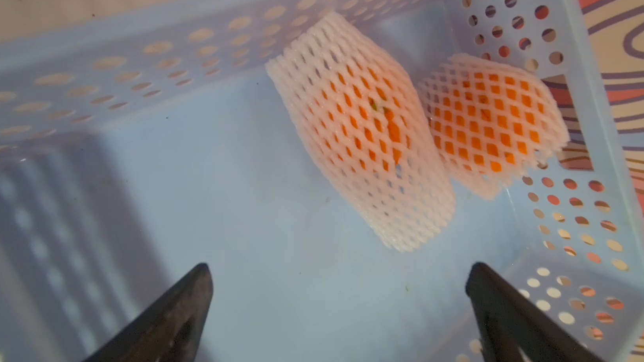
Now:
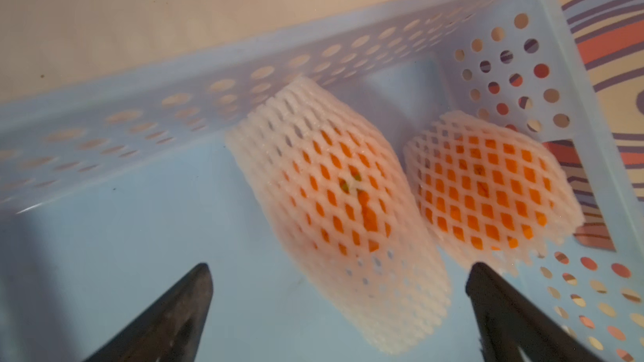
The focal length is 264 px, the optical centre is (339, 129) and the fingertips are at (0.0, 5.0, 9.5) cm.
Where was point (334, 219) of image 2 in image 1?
[365, 130]
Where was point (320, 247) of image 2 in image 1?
[354, 153]
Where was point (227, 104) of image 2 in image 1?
[269, 36]
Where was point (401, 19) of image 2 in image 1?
out of view
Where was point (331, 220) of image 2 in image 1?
[363, 131]
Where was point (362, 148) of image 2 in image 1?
[386, 74]
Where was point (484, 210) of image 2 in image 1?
[486, 131]
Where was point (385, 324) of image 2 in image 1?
[401, 222]
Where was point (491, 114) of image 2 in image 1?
[493, 57]
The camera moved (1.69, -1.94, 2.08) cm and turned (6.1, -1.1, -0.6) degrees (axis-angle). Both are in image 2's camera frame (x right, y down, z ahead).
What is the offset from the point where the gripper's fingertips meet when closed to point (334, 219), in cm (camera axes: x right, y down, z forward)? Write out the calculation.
In image 1: (365, 130)
Lens distortion: small, but non-square pixels can throw off triangulation
Depth ≈ 10.7 cm
Right of the camera ≈ -0.2 cm
Down from the camera ≈ 3.4 cm
From the fingertips = (right, down, depth) - fingertips = (-0.2, 3.4, 10.7) - (0.0, 5.0, 9.5) = (-0.2, -1.6, 1.2) cm
Between the fingers? no
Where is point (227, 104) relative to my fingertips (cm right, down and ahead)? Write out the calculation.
In image 1: (269, 36)
Lens distortion: small
Without the rotation = (269, 36) rotated by (-6.1, 1.1, 0.6) degrees = (277, 66)
Disparity in x = 277 - 227 = 50 px
Pixels from centre = 277 - 339 = -62 px
Depth = (focal length × move right - pixels from centre × move ahead) / disparity = (264 × 1.69 - (-62) × 2.08) / 50 = (446.16 - (-128.96)) / 50 = 575.12 / 50 = 11.5 cm
Right of the camera = (x - centre x) × depth / focal length = (227 - 339) × 11.5 / 264 = -4.9 cm
Down from the camera = (y - centre y) × depth / focal length = (104 - 129) × 11.5 / 264 = -1.1 cm
From the fingertips = (right, down, depth) - fingertips = (-4.9, -1.1, 11.5) - (0.0, 5.0, 9.5) = (-4.9, -6.1, 2.0) cm
Between the fingers? no
